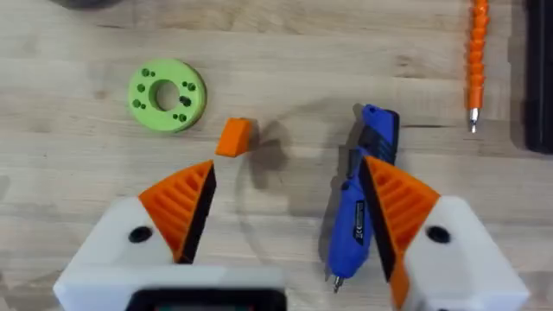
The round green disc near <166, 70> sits 37.4 cm from the camera.
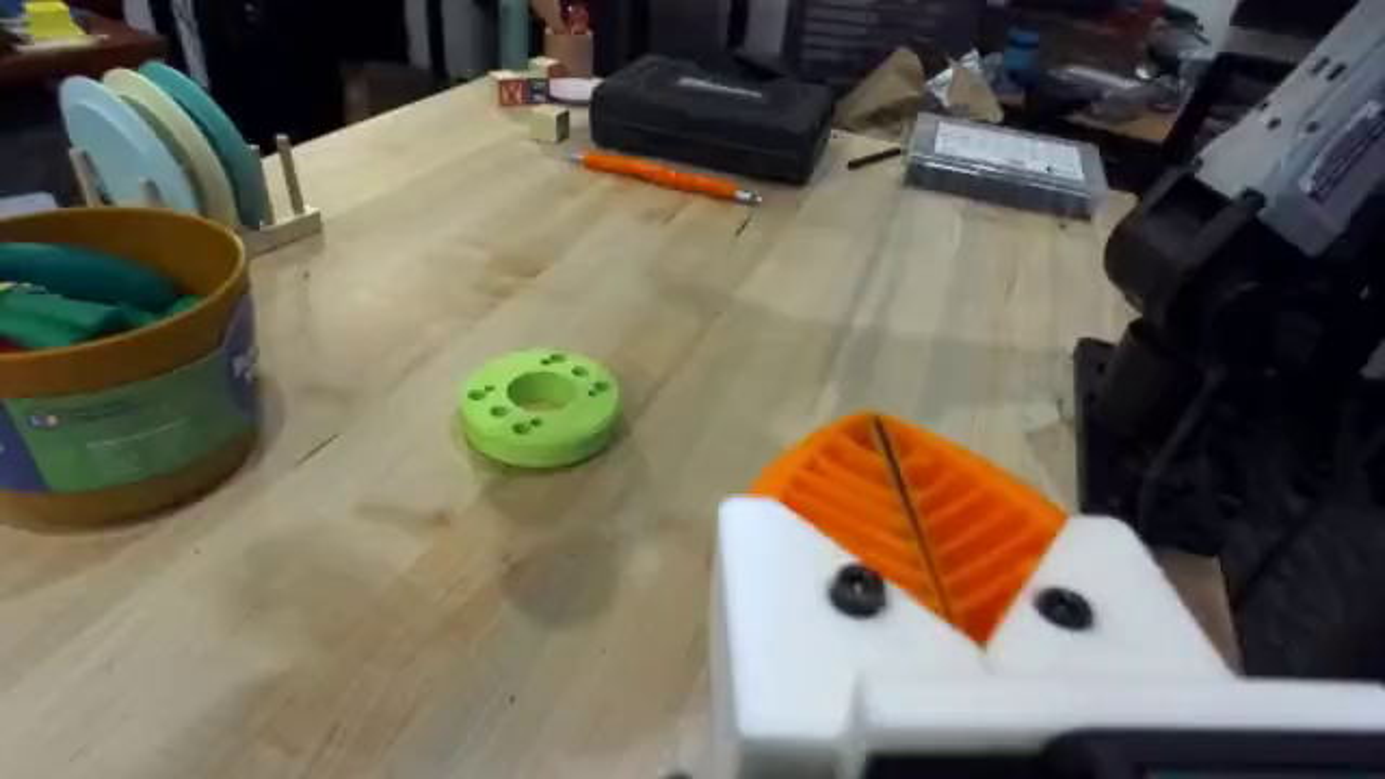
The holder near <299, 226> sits 58.3 cm from the camera.
